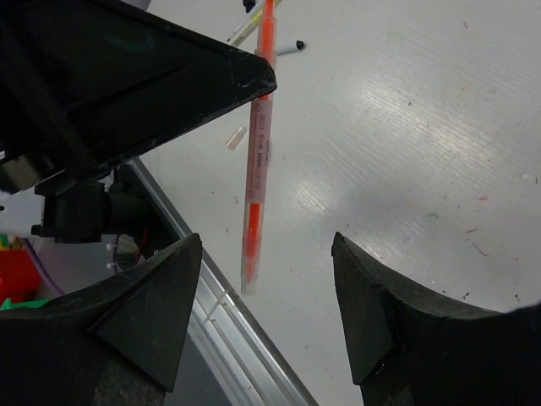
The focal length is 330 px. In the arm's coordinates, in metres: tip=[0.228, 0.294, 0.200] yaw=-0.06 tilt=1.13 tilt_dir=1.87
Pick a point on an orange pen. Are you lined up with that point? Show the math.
Orange pen: pixel (258, 144)
Where the gripper would land if lowered vertically: (397, 244)
Offset right in the image ≈ -0.002 m
Offset up in the image ≈ 0.045 m
Image right, in the arm's axes = (cos(yaw), sin(yaw)) = (cos(-0.06), sin(-0.06)) = (0.998, -0.060)
Image up, in the arm's axes = (-sin(yaw), cos(yaw)) = (0.060, 0.998)
Move = offset right × image right + offset up × image up = -0.002 × (0.998, -0.060) + 0.045 × (0.060, 0.998) = (0.001, 0.045) m
Goal = tip + move = (0.228, 0.294) + (0.001, 0.045) = (0.229, 0.339) m
Distance to move = √(0.001² + 0.045²) = 0.045 m
Lined up (within 0.02 m)? 0.045 ≥ 0.02, so no
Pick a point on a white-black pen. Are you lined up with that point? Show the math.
White-black pen: pixel (287, 47)
Where the gripper would land if lowered vertically: (397, 244)
Offset right in the image ≈ -0.112 m
Offset up in the image ≈ 0.227 m
Image right, in the arm's axes = (cos(yaw), sin(yaw)) = (cos(-0.06), sin(-0.06)) = (0.998, -0.060)
Image up, in the arm's axes = (-sin(yaw), cos(yaw)) = (0.060, 0.998)
Move = offset right × image right + offset up × image up = -0.112 × (0.998, -0.060) + 0.227 × (0.060, 0.998) = (-0.098, 0.233) m
Goal = tip + move = (0.228, 0.294) + (-0.098, 0.233) = (0.130, 0.527) m
Distance to move = √((-0.098)² + 0.233²) = 0.253 m
Lined up (within 0.02 m)? 0.253 ≥ 0.02, so no
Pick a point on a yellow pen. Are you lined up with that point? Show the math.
Yellow pen: pixel (244, 32)
Where the gripper would land if lowered vertically: (397, 244)
Offset right in the image ≈ -0.176 m
Offset up in the image ≈ 0.270 m
Image right, in the arm's axes = (cos(yaw), sin(yaw)) = (cos(-0.06), sin(-0.06)) = (0.998, -0.060)
Image up, in the arm's axes = (-sin(yaw), cos(yaw)) = (0.060, 0.998)
Move = offset right × image right + offset up × image up = -0.176 × (0.998, -0.060) + 0.270 × (0.060, 0.998) = (-0.159, 0.280) m
Goal = tip + move = (0.228, 0.294) + (-0.159, 0.280) = (0.069, 0.574) m
Distance to move = √((-0.159)² + 0.280²) = 0.322 m
Lined up (within 0.02 m)? 0.322 ≥ 0.02, so no
